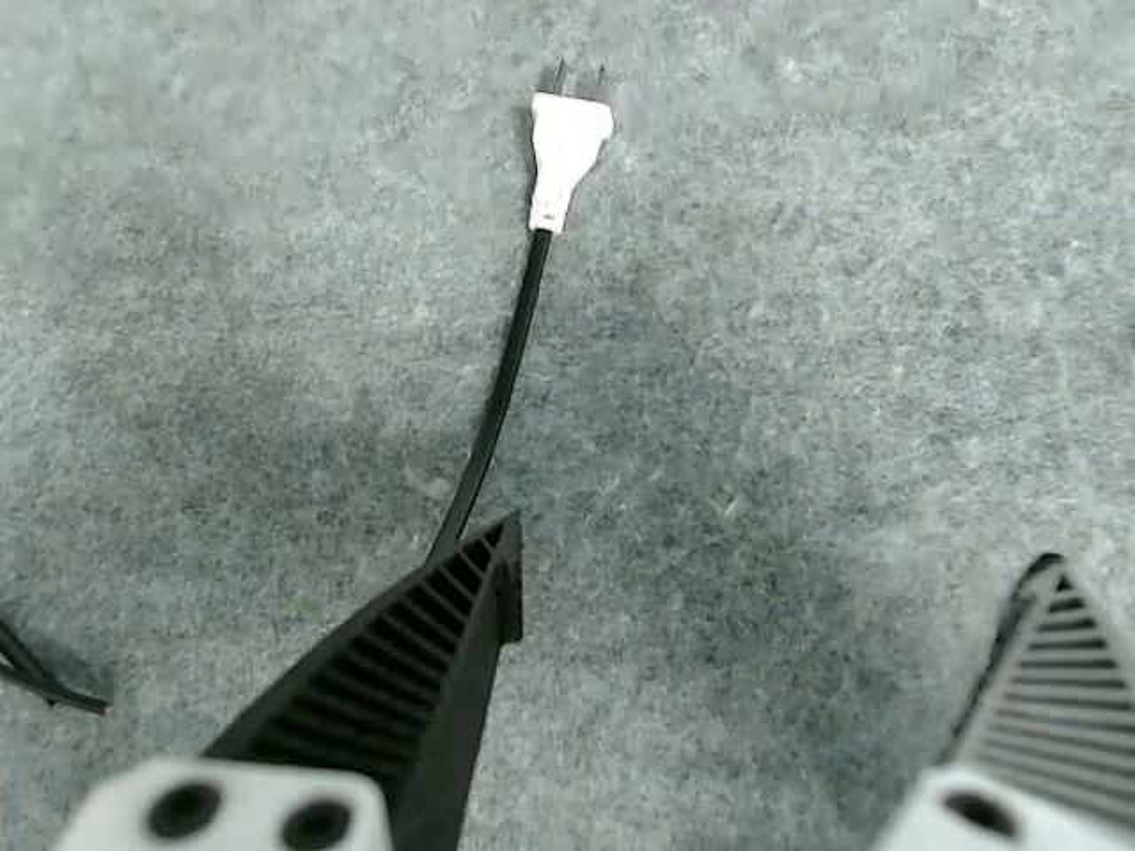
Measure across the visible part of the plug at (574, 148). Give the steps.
Physical span ≈ 1.9 cm
Edge pixels: (535, 147), (598, 149)
Span in pixels = √((598 - 535)² + (149 - 147)²) = 63 px
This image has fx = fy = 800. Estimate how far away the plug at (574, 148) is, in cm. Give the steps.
Depth = focal length × physical span / span in pixels = 800 × 1.9 / 63 = 24.1 cm
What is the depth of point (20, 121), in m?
0.27
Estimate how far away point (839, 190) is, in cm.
23.2
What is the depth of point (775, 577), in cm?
20.7
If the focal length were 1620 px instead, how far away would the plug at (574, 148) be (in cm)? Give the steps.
Depth = focal length × physical span / span in pixels = 1620 × 1.9 / 63 = 48.9 cm
